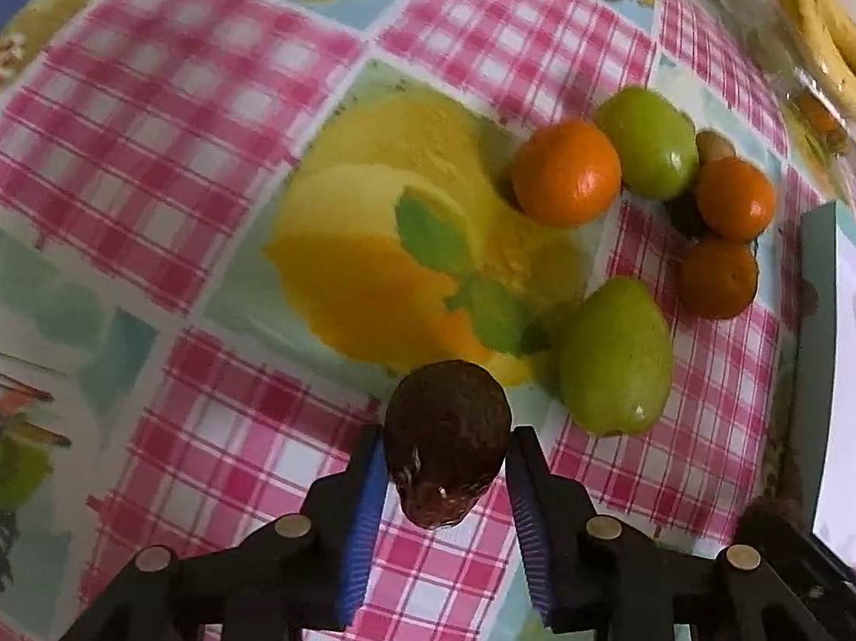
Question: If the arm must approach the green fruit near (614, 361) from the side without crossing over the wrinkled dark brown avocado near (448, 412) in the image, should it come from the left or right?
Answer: right

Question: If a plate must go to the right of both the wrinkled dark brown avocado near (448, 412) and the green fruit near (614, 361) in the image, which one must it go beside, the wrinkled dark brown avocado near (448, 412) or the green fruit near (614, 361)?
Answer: the green fruit

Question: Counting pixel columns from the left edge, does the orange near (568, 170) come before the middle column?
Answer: no

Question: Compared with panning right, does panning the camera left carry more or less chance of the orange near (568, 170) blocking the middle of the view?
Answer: less

